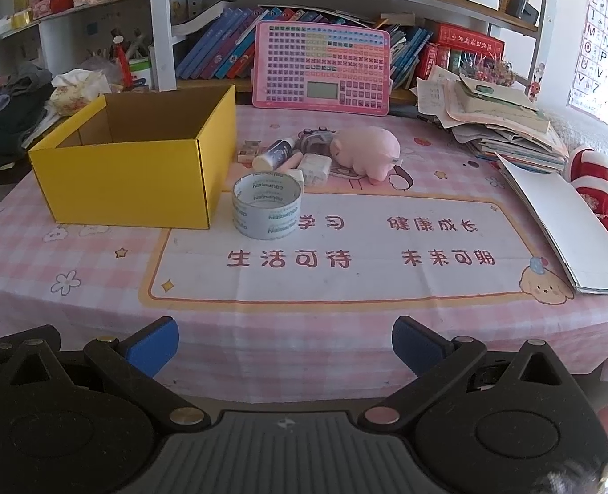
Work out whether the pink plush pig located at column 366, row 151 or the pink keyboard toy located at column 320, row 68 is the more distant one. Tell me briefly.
I'd go with the pink keyboard toy.
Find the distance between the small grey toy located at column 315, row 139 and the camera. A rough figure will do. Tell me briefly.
511 millimetres, roughly.
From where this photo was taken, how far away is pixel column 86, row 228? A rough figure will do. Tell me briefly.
Somewhere near 371 millimetres.
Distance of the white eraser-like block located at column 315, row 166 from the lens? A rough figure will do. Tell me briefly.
Roughly 463 millimetres.
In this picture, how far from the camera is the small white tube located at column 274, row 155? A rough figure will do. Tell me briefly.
Its depth is about 470 millimetres.
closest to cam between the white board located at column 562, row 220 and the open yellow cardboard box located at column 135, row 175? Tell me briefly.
The open yellow cardboard box is the nearer one.
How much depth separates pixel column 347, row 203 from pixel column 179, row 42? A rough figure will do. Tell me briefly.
Something like 241 millimetres.
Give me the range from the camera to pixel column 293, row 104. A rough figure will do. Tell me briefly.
Maybe 699 millimetres.
